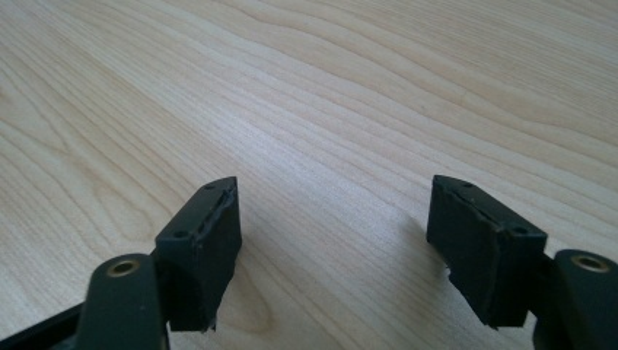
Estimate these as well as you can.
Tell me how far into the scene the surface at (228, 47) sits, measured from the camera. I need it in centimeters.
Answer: about 15.5 cm
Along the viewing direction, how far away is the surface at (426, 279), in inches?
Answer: about 4.0 in
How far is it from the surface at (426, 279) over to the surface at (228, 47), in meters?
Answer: about 0.134 m
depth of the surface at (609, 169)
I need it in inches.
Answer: about 4.8 in
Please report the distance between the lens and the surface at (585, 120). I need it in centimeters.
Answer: about 13.3 cm
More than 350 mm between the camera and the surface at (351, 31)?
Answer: no
